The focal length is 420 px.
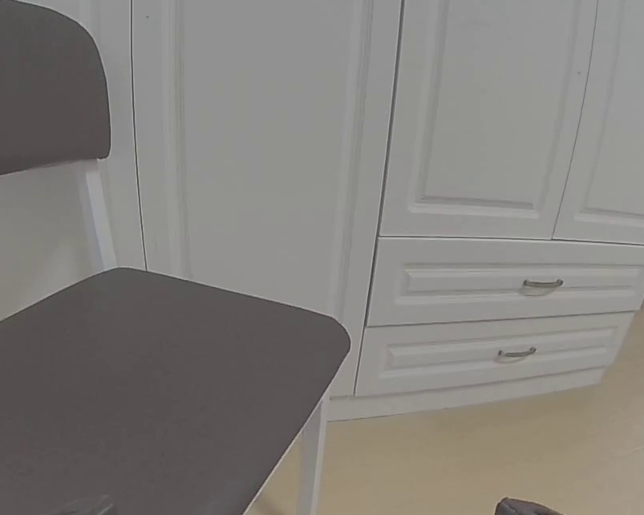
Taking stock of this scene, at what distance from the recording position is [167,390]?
12.81 inches

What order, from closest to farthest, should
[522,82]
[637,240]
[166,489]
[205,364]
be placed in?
1. [166,489]
2. [205,364]
3. [522,82]
4. [637,240]

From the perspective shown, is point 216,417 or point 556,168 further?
point 556,168

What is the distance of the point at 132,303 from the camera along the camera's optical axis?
46.2cm

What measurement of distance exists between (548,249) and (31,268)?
99.6 cm

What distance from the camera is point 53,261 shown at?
0.619m

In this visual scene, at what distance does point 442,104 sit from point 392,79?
0.098 m

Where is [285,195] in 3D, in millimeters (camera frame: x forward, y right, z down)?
(677, -58, -102)

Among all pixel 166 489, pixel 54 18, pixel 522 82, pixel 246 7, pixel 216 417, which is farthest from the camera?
pixel 522 82

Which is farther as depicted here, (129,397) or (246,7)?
(246,7)

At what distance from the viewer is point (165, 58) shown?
557mm

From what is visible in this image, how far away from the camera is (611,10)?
2.167 feet

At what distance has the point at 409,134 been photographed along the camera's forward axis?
68.0 centimetres

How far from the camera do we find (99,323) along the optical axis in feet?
1.358

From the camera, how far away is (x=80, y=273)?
0.638m

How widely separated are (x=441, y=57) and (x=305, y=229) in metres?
0.364

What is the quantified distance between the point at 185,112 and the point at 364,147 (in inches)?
11.22

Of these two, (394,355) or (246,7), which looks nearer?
(246,7)

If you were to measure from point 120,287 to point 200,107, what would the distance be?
0.949 ft

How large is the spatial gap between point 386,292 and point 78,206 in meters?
0.560

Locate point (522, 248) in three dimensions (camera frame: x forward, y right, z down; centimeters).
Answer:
(81.1, 41.0, -2.5)

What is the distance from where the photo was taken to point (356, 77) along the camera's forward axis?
0.627m

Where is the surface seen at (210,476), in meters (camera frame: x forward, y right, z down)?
(0.249, -0.074, 0.146)
